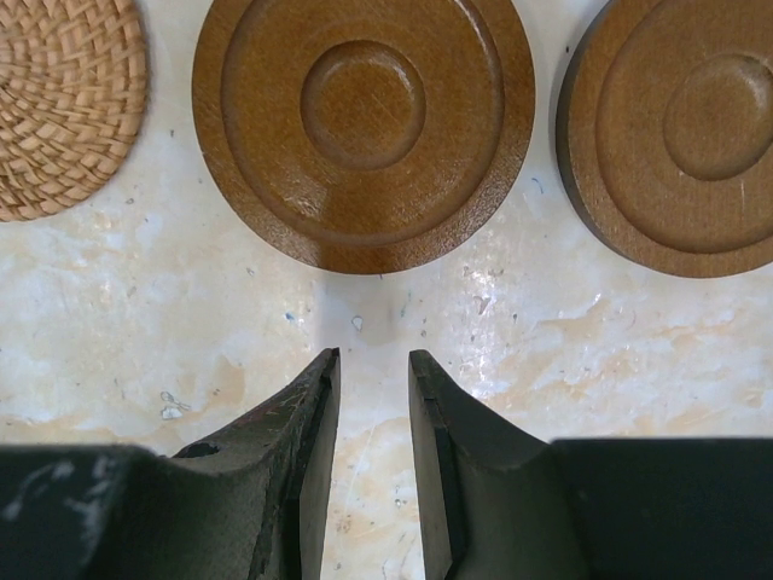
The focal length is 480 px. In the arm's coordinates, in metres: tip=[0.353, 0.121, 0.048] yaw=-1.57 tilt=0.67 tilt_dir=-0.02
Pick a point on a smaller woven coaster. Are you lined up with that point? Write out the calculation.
Smaller woven coaster: pixel (74, 69)
Going straight down, the gripper lands at: (374, 329)
Gap right in the picture ≈ -0.097 m
Gap up in the picture ≈ 0.090 m
Picture right, in the arm's axes = (cos(yaw), sin(yaw)) = (cos(-1.57), sin(-1.57)) = (0.001, -1.000)
Picture up, in the arm's axes = (-sin(yaw), cos(yaw)) = (1.000, 0.001)
Move = gap right · picture right + gap up · picture up = -0.097 · (0.001, -1.000) + 0.090 · (1.000, 0.001) = (0.090, 0.097) m
New position = tip + move = (0.353, 0.121) + (0.090, 0.097) = (0.443, 0.218) m
Length of the move = √(0.090² + 0.097²) = 0.132 m
Lined up (within 0.02 m)? 0.132 ≥ 0.02, so no
